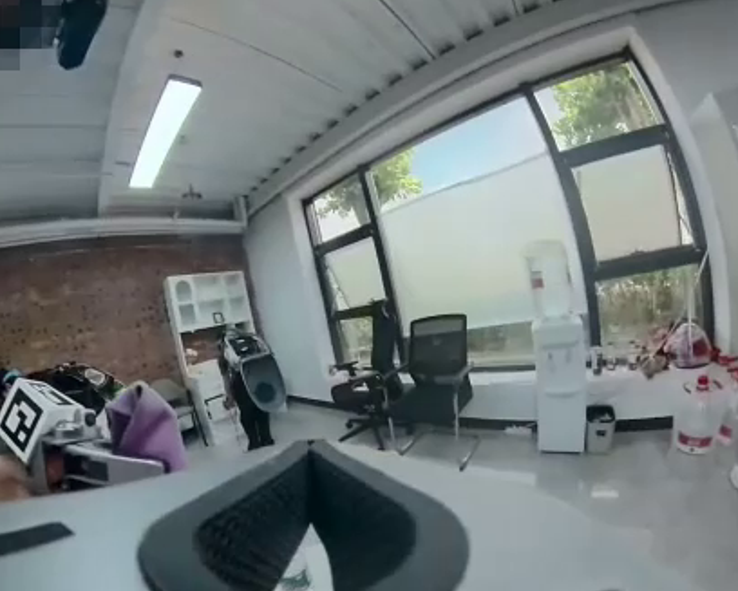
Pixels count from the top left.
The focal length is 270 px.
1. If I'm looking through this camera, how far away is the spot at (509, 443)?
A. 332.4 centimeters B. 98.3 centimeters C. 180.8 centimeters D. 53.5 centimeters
C
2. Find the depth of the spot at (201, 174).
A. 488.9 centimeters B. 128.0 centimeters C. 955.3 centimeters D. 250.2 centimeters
D
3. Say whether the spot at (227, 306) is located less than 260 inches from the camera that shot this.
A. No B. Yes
B
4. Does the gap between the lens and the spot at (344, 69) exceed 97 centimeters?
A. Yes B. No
A
